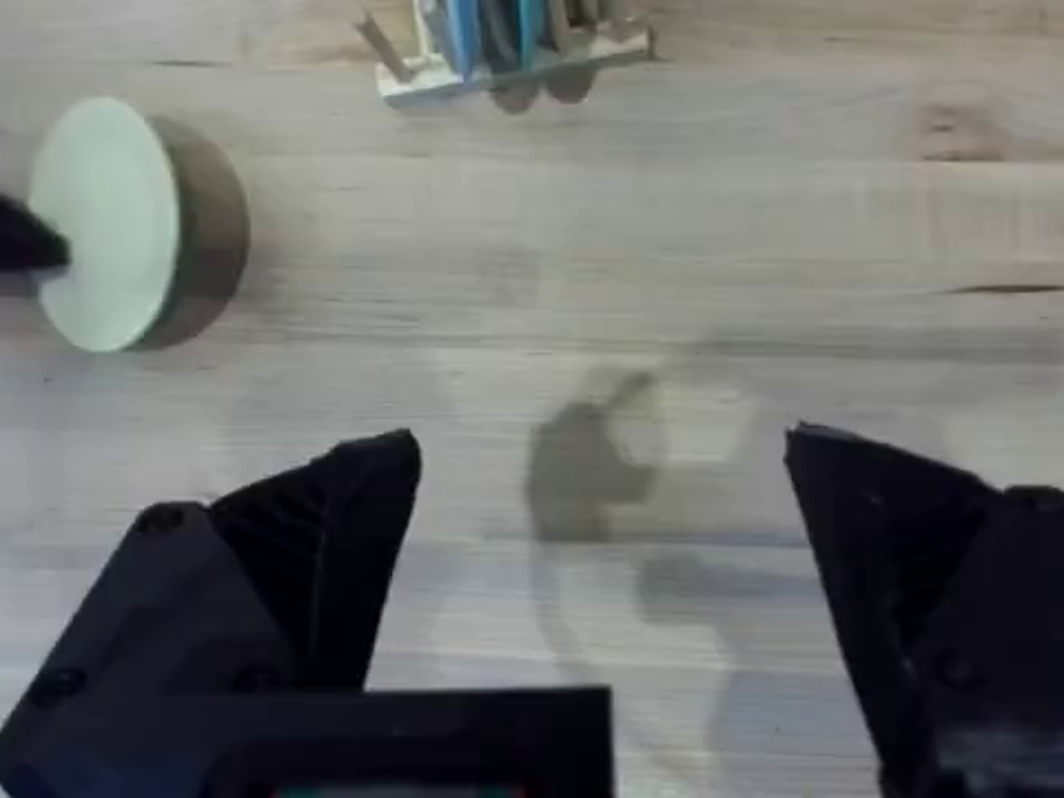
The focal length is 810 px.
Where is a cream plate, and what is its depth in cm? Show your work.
Location: (103, 178)
Edges: (104, 98), (104, 351)
Size in pixels = 351 - 98 = 253 px
Real size ≈ 12.0 cm
Distance from the camera = focal length × real size / size in pixels = 810 × 12.0 / 253 = 38.4 cm
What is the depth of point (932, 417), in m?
0.370
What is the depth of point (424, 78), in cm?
37.1
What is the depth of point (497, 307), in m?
0.384
